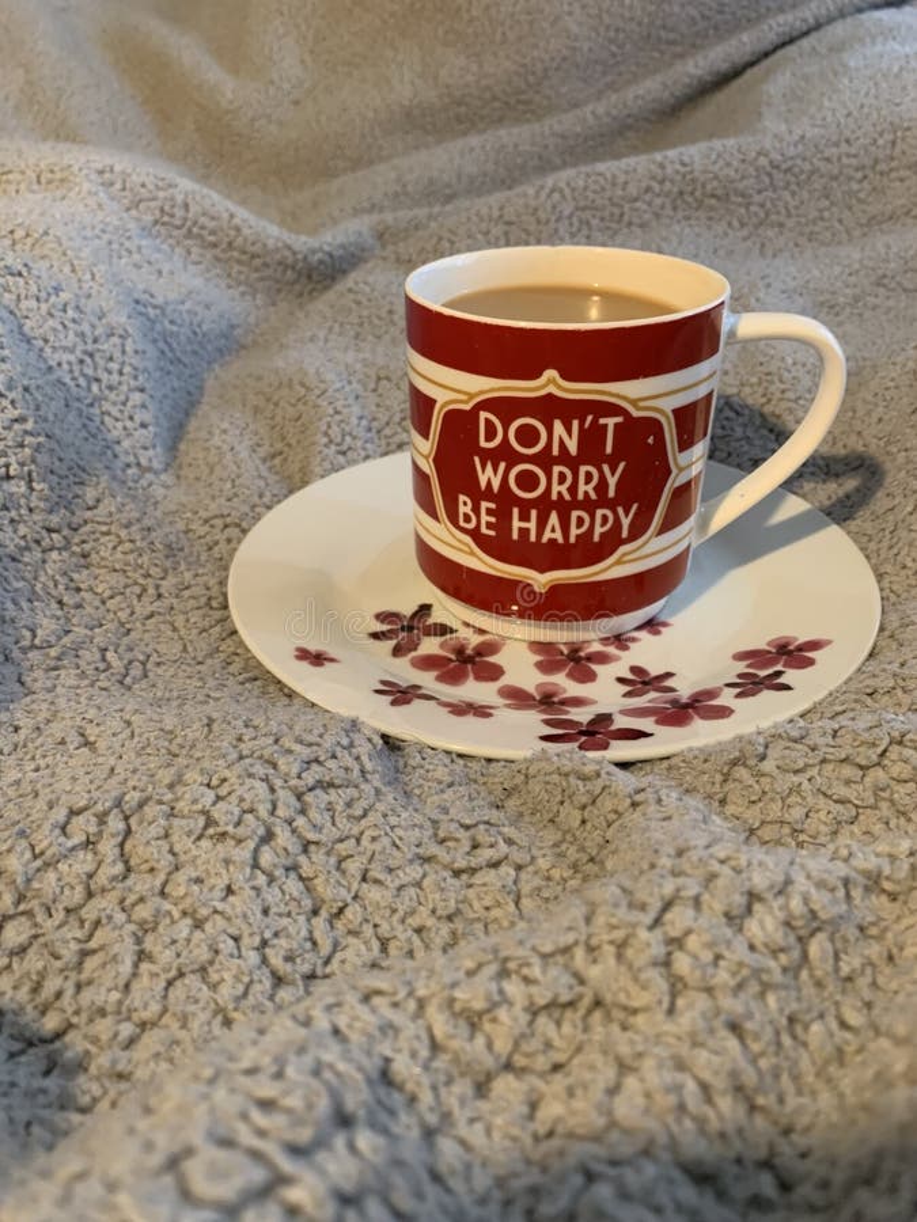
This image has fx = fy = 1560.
How far away does the mug rim sit from the point where this was shot in centimeters? Just the number.

42

How far is the white saucer from me, looking through this camera in centimeters? Just the number.

38

the depth at the red mug at (576, 437) in centimeters? Just the number.

37

